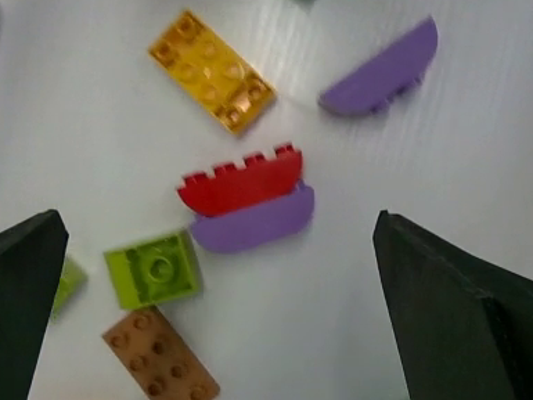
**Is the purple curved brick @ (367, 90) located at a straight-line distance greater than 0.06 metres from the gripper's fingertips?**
yes

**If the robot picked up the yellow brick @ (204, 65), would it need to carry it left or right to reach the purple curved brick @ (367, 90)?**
right

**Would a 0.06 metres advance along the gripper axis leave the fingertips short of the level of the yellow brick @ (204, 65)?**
yes

